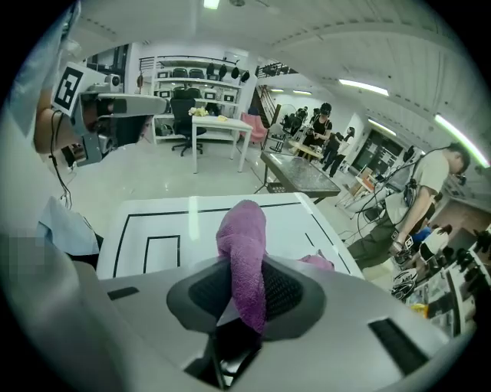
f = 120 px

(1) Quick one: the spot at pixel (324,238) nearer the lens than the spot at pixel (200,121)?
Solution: Yep.
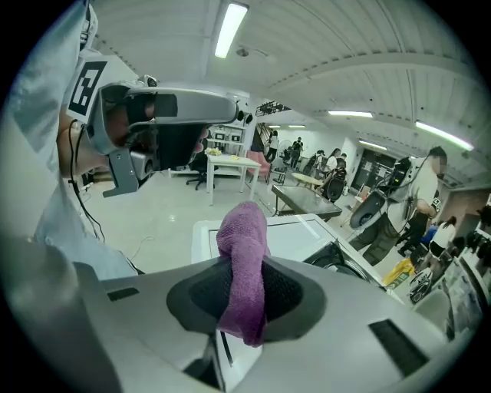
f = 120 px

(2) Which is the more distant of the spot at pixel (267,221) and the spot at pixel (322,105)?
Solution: The spot at pixel (322,105).
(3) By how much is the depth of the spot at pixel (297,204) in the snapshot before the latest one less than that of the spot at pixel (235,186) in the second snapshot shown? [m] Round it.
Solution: 2.6 m.
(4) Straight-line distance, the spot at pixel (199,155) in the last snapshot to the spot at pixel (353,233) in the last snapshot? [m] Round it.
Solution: 3.6 m.
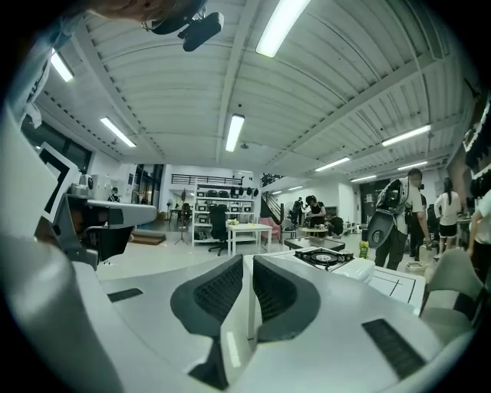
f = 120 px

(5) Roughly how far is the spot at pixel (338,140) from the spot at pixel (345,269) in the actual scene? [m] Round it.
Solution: 3.4 m.
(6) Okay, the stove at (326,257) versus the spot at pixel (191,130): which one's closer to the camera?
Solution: The stove at (326,257).
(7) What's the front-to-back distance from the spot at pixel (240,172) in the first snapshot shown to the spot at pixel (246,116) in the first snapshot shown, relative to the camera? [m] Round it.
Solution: 0.8 m.
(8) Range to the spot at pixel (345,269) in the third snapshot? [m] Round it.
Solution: 0.3 m.
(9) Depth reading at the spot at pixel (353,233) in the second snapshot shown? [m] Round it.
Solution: 1.9 m.
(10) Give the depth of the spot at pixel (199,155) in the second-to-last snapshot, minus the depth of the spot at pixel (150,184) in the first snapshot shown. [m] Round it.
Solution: 0.9 m.
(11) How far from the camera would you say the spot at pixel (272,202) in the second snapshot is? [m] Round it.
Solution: 2.5 m.
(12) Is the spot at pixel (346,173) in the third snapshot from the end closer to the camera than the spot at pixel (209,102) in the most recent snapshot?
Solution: Nope.
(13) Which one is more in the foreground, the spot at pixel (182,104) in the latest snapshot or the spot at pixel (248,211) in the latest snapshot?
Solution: The spot at pixel (182,104) in the latest snapshot.
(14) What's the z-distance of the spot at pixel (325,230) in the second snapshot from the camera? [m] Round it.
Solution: 0.5 m.
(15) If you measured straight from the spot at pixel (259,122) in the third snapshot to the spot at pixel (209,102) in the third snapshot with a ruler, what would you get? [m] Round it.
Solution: 1.1 m.
